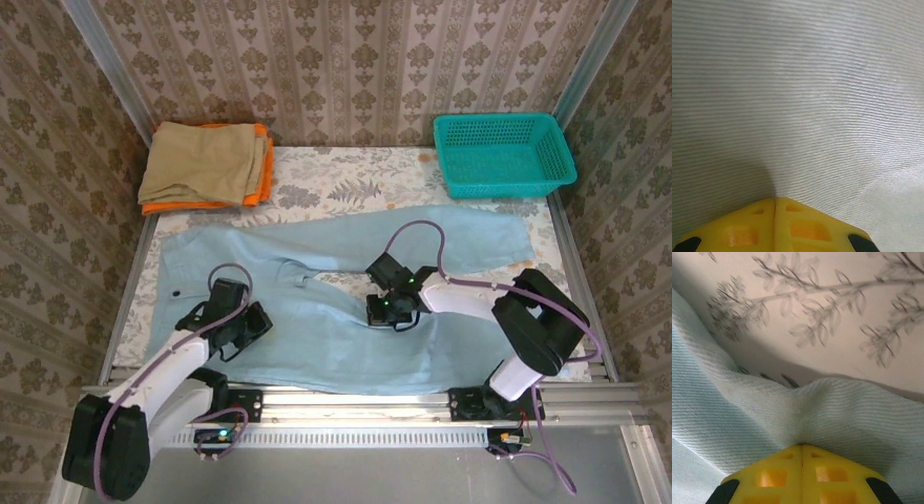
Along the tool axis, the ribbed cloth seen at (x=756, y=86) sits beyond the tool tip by 12 millimeters.
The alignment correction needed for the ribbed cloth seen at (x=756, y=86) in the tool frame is 7 millimeters left and 47 millimeters up.
